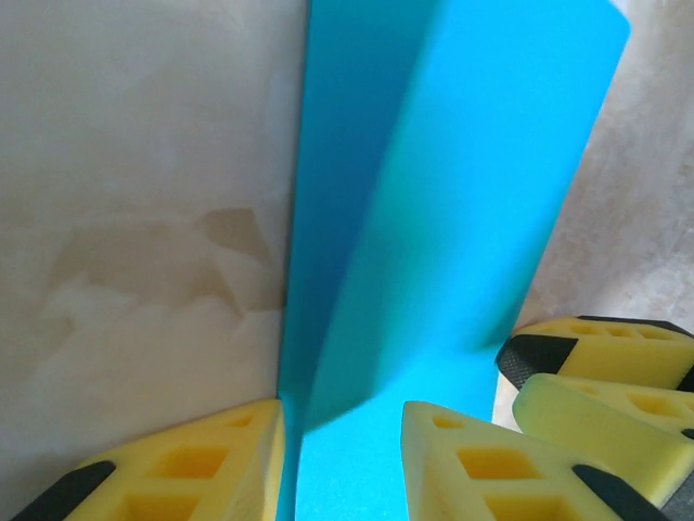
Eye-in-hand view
Operator: Give me the fingertip distance to the teal paper sheet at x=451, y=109.
Robot: 7.1 cm
